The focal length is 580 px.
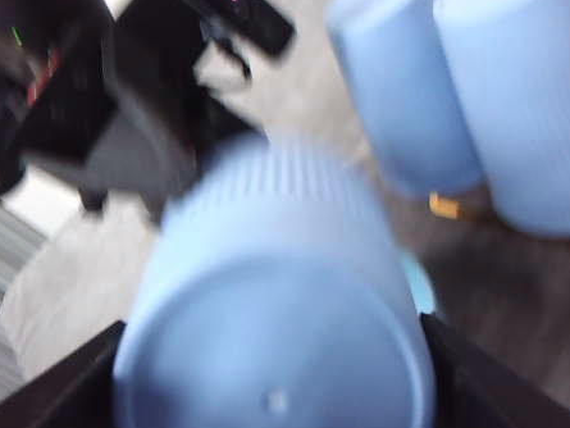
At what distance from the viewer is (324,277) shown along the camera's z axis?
95 millimetres

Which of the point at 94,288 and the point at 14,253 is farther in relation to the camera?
the point at 14,253

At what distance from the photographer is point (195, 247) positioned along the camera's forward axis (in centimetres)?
10.1

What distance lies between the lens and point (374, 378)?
9.8 cm

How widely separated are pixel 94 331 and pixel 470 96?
0.457 meters

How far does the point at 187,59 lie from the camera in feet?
0.705

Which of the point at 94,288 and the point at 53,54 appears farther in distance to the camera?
the point at 94,288

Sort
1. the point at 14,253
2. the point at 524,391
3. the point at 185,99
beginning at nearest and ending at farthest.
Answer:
the point at 524,391 < the point at 185,99 < the point at 14,253

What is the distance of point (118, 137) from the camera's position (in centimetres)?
19.8

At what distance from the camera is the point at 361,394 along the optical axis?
99 mm

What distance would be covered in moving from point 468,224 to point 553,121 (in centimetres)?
13.4

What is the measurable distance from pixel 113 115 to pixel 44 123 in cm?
2.3

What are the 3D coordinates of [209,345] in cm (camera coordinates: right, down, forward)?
(-1.3, 2.2, 9.7)

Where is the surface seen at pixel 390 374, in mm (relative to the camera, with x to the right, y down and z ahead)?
(17, 27, 98)

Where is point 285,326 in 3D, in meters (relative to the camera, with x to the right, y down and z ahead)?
(0.000, 0.019, 0.097)

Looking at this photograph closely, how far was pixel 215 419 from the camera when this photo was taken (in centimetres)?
10.0

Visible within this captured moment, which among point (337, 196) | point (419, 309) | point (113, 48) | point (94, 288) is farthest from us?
point (94, 288)

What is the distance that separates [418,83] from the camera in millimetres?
284

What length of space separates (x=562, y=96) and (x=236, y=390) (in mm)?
185

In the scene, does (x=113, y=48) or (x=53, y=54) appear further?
(x=53, y=54)

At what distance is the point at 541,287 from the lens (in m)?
0.301

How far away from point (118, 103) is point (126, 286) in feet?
1.403

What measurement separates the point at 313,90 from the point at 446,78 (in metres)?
0.332
